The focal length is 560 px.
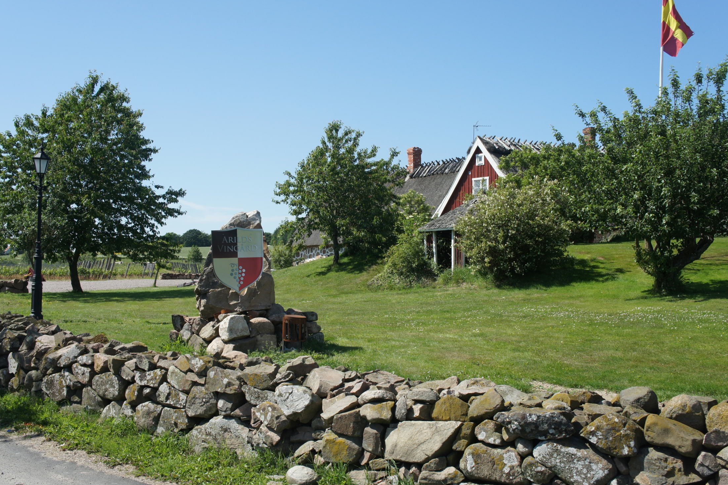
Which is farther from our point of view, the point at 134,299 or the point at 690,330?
the point at 134,299

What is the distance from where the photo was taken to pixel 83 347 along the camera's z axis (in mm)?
8056

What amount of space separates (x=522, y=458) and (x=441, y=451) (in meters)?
0.72

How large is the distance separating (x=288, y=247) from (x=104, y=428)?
93.3 feet

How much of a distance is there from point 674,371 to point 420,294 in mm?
14155

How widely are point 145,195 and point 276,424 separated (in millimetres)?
26458

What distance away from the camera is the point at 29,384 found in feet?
28.2

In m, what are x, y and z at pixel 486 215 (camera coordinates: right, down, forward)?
(5.05, -1.12, 23.04)

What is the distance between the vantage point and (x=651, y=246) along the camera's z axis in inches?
756

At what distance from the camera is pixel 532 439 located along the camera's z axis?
4.60m

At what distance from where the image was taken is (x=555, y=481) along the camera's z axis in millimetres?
4469

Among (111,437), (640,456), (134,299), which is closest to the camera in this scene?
(640,456)

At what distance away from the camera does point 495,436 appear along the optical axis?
4733mm

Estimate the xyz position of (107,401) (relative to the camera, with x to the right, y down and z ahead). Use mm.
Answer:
(-3484, 2149, 7533)

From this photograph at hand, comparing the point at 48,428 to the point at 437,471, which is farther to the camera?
the point at 48,428

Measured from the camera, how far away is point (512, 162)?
104 feet

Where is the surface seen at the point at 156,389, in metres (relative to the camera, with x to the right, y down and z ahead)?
(-2.61, 1.85, 6.99)

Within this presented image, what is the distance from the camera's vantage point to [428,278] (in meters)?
26.1

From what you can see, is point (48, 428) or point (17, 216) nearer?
point (48, 428)

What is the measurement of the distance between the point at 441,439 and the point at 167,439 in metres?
3.44

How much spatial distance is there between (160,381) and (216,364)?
0.85m

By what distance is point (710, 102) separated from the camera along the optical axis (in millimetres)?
18091

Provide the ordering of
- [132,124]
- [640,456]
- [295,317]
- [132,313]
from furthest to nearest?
1. [132,124]
2. [132,313]
3. [295,317]
4. [640,456]
